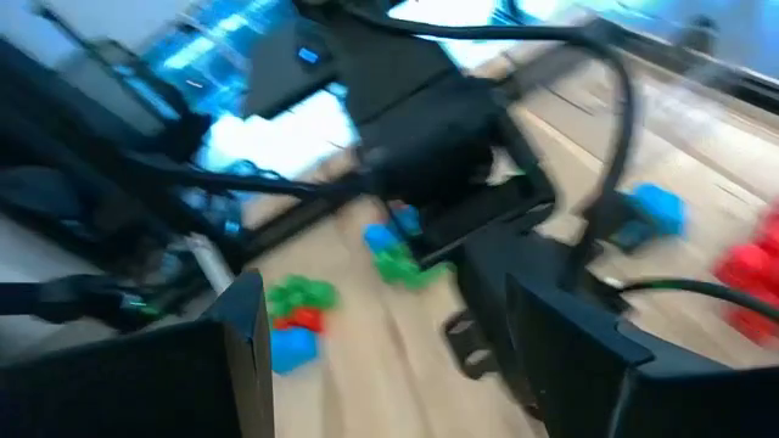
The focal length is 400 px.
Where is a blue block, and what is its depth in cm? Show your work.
Location: (293, 341)
Edges: (292, 327), (295, 367)
Apparent size = sqrt((295 - 292)^2 + (367 - 327)^2) = 40 px
Physical size ≈ 5.2 cm
Distance = focal length * physical size / apparent size = 400 * 5.2 / 40 = 52.0 cm
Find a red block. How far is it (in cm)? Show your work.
Location: (307, 318)
Edges: (292, 312), (323, 322)
Apparent size = sqrt((323 - 292)^2 + (322 - 312)^2) = 33 px
Physical size ≈ 4.4 cm
Distance = focal length * physical size / apparent size = 400 * 4.4 / 33 = 53.3 cm
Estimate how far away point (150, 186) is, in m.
0.56
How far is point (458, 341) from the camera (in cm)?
34.9
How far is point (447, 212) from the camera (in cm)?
20.2
